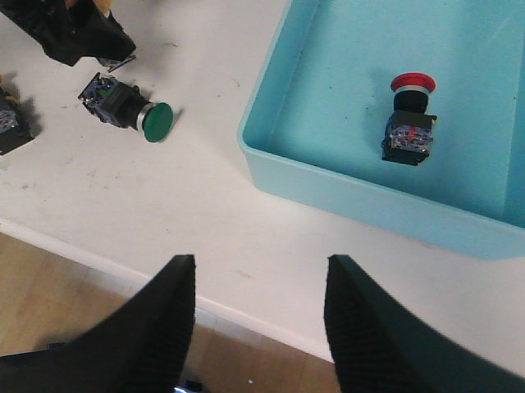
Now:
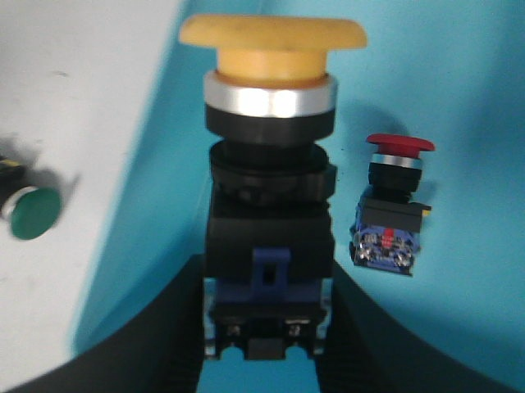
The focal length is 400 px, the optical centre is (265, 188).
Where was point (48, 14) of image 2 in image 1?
[165, 9]
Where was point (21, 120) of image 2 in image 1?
[139, 72]
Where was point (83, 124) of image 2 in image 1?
[187, 76]
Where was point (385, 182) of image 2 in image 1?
[407, 100]
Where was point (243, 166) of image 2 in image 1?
moved
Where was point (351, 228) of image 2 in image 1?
[383, 138]
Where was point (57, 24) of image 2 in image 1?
[171, 16]
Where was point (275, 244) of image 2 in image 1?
moved
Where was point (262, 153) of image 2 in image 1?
moved
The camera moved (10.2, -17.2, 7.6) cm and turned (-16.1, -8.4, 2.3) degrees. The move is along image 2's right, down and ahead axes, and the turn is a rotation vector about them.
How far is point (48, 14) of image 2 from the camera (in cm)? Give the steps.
Same point in image 1: (165, 9)
Lens distortion: small
Without the rotation = (165, 9) rotated by (16.1, 8.4, -2.3) degrees = (202, -137)
Parallax in x = 202 - 48 = 154 px
Pixels from centre = 202 - 265 = -63 px
Depth = (focal length × move right - pixels from centre × move ahead) / parallax = (400 × 10.2 - (-63) × 7.6) / 154 = (4080 - (-478.8)) / 154 = 4558.8 / 154 = 29.6 cm
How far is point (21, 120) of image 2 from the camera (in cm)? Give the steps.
Same point in image 1: (139, 72)
Lens distortion: small
Without the rotation = (139, 72) rotated by (16.1, 8.4, -2.3) degrees = (182, -52)
Parallax in y = -52 - 120 = -172 px
Pixels from centre = -52 - 188 = -240 px
Depth = (focal length × move down - pixels from centre × move ahead) / parallax = (400 × (-17.2) - (-240) × 7.6) / (-172) = (-6880 - (-1824)) / (-172) = -5056 / (-172) = 29.4 cm
